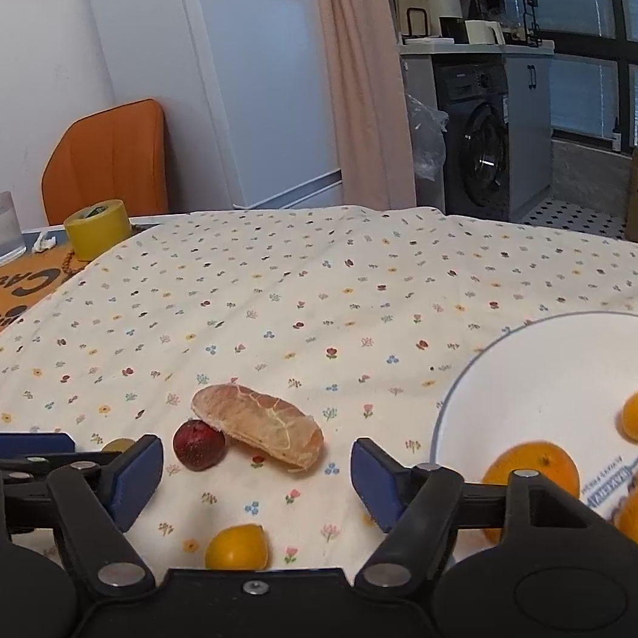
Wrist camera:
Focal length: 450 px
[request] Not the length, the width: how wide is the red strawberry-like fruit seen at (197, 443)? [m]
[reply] 0.026 m
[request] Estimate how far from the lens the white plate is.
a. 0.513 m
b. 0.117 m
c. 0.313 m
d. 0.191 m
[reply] d. 0.191 m
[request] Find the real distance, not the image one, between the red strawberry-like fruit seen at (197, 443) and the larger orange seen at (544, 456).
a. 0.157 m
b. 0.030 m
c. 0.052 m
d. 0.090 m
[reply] a. 0.157 m
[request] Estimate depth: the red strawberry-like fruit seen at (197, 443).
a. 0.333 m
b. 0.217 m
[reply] b. 0.217 m
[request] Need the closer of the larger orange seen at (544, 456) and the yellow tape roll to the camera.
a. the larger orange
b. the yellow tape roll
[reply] a. the larger orange
